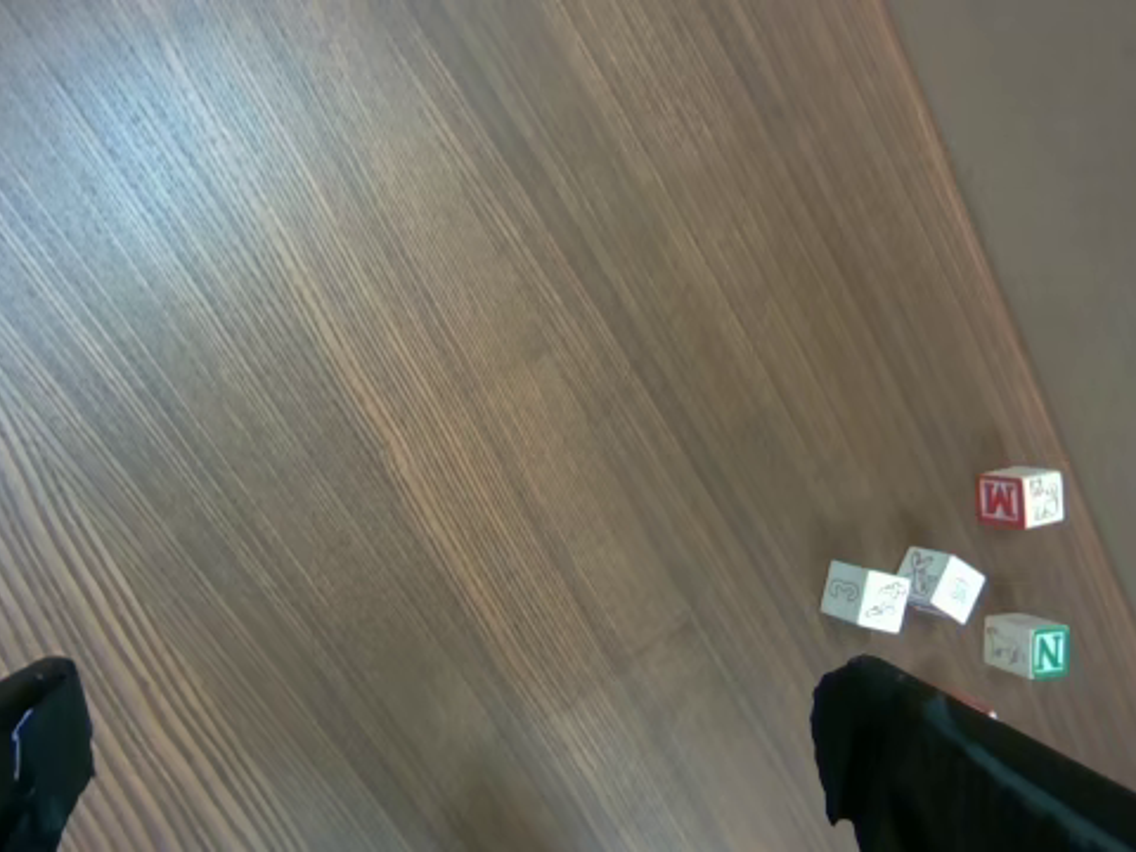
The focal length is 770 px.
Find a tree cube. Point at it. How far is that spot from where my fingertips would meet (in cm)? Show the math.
Where the fingertips would meet: pixel (459, 700), depth ≈ 9.5 cm
Tree cube: pixel (1018, 493), depth ≈ 44.3 cm
Forward = object depth − fingertip depth = 44.3 − 9.5 = 34.8 cm
Right of the fingertips ≈ 32.2 cm
Down from the fingertips ≈ 0.4 cm
Distance = √(forward² + right² + down²) = √(34.8² + 32.2² + 0.4²) = 47.4 cm
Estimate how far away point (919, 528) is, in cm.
45.7
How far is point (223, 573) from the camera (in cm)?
33.9
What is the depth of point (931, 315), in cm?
45.8
